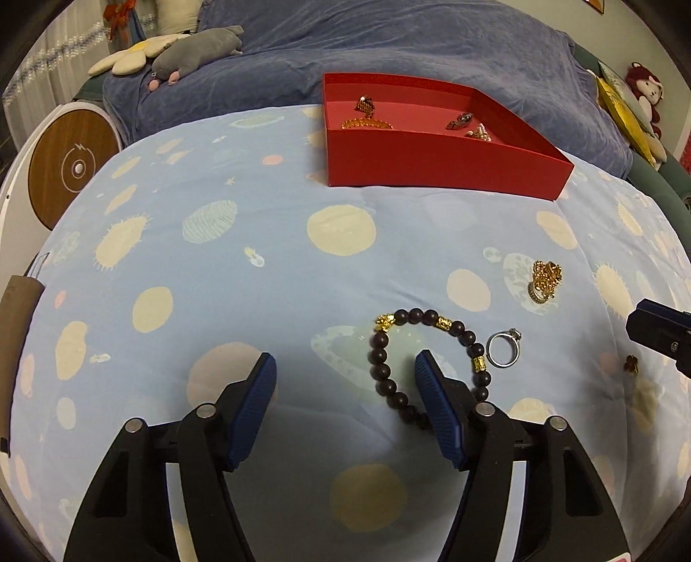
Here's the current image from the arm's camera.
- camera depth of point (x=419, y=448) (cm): 10.2
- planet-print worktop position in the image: (x=215, y=280)
